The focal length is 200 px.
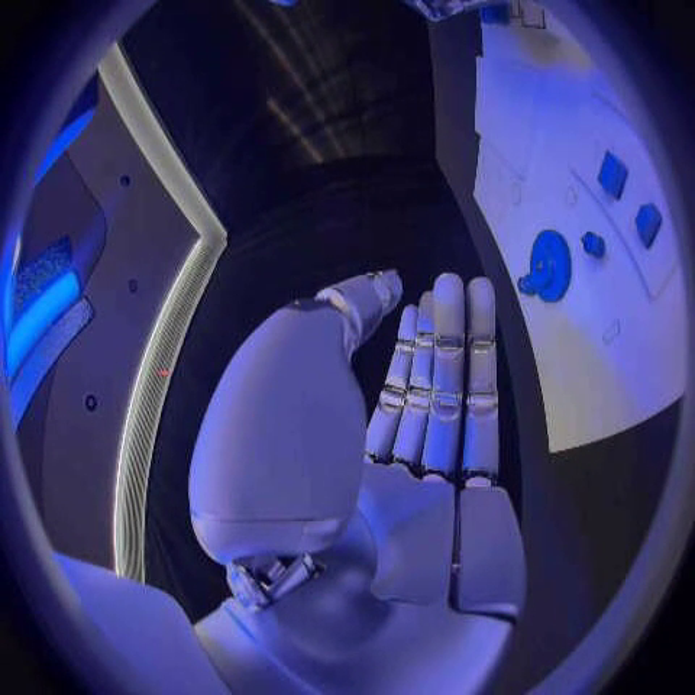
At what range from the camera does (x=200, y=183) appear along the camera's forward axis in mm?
1279

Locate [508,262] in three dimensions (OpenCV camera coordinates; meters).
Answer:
(0.247, -0.106, 0.234)

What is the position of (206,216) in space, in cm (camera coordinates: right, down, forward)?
(-138.8, -102.1, 143.5)

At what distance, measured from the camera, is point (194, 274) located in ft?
4.499

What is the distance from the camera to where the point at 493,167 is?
0.210m

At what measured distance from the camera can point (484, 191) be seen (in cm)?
26.5

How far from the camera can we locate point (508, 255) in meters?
0.230

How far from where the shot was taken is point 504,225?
0.224 meters

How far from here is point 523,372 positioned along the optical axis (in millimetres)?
223

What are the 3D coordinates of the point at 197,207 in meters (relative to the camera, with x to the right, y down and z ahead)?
(-1.435, -1.061, 1.338)

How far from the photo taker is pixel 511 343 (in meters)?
0.259

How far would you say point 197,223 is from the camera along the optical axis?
138.6cm
